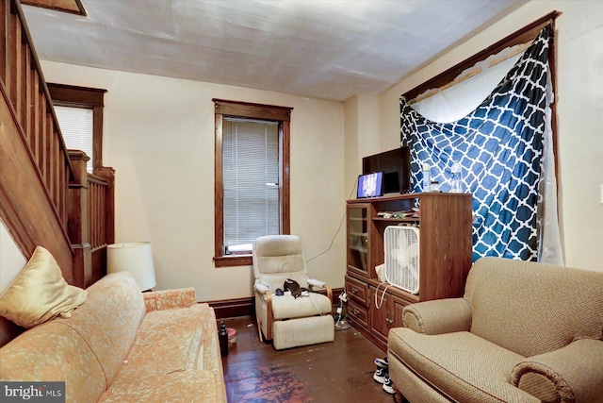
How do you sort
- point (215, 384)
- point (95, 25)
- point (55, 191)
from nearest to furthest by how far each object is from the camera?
1. point (215, 384)
2. point (55, 191)
3. point (95, 25)

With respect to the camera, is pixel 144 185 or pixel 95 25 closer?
pixel 95 25

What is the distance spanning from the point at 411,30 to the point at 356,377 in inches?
112

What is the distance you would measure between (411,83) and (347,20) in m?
1.34

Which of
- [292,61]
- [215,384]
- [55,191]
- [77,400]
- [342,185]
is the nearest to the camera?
[77,400]

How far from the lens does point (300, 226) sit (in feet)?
12.5

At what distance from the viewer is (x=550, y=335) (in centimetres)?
158

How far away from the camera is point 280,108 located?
3.66 metres

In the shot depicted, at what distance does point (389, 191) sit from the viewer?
9.88 ft

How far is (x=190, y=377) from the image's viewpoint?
1416mm

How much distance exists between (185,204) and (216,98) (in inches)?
52.1

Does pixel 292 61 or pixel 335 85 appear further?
pixel 335 85

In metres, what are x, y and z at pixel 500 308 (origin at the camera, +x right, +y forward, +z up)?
(1.33, 1.88, -0.71)

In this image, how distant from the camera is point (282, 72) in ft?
10.2

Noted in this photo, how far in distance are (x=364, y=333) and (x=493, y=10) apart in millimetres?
3018

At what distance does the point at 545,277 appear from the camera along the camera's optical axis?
1.71m

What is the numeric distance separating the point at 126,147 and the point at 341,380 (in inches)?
122

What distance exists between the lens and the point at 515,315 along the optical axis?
1777mm

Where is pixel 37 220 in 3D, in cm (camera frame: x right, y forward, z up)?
(-149, 159, -11)

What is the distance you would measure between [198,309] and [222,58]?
7.85 ft

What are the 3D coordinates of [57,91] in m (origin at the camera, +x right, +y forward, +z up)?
(-2.47, 2.86, 1.12)

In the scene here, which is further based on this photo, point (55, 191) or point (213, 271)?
point (213, 271)

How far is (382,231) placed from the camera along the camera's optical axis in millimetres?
2939
